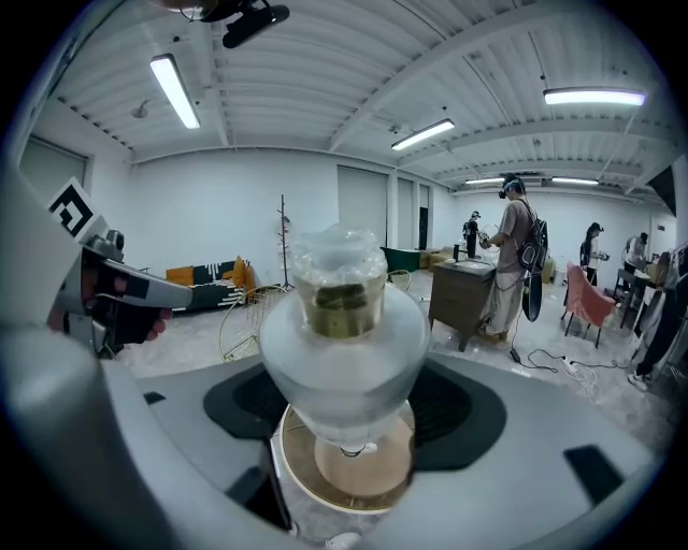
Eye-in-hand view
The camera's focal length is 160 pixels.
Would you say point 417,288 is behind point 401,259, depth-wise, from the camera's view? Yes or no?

no

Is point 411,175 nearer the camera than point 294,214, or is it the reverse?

point 294,214

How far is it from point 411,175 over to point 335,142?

2.66 metres

